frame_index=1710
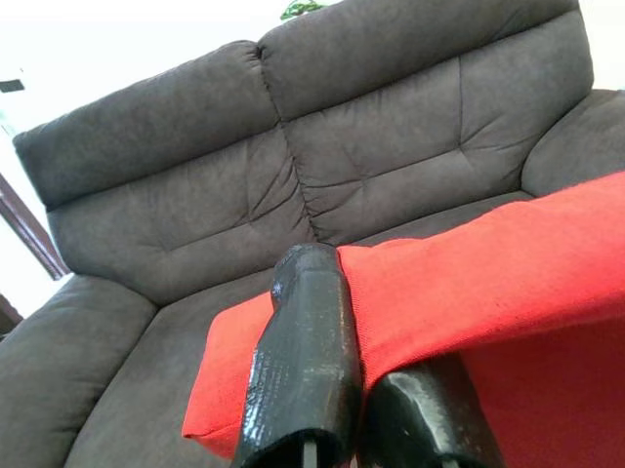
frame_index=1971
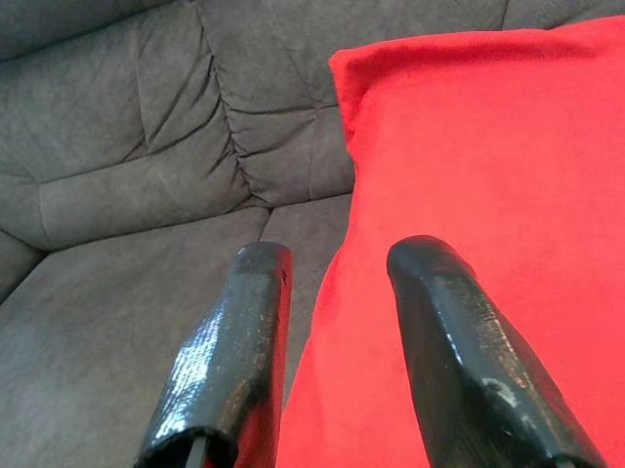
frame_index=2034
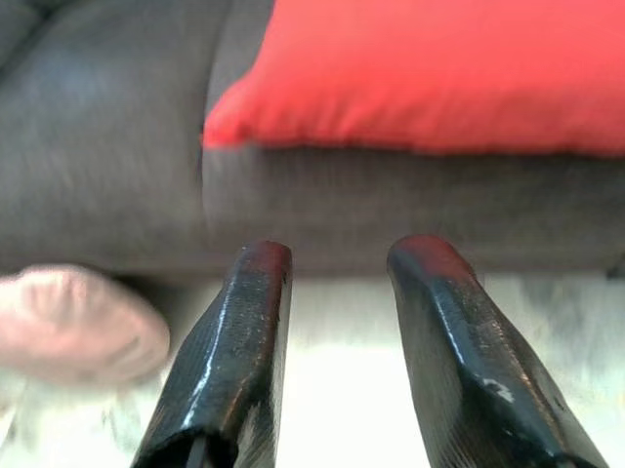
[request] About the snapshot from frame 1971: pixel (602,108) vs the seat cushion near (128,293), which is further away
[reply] The farther one is the seat cushion near (128,293).
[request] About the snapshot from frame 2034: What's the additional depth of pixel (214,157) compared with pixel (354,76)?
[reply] That's about 16cm.
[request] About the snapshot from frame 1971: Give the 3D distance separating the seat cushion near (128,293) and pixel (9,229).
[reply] Somewhere around 37cm.
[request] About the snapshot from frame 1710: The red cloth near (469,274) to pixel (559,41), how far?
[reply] Looks like 102cm.
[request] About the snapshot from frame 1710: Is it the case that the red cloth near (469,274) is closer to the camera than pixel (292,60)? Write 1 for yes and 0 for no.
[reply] 1
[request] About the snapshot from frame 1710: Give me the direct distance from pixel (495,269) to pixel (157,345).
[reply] That's roughly 86cm.
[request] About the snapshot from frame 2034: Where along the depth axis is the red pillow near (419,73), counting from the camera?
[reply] Roughly 29cm from the viewpoint.
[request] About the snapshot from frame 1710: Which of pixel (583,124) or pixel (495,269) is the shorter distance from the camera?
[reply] Pixel (495,269) is the nearer one.
